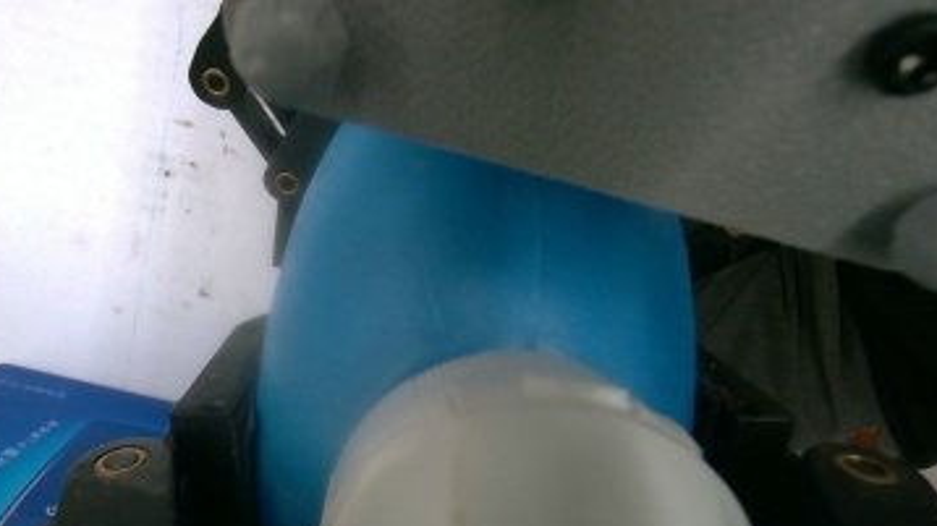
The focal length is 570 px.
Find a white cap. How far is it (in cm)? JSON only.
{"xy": [532, 511], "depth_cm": 5.0}
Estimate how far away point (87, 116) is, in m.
0.337
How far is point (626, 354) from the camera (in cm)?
7.0
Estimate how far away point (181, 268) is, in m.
0.359
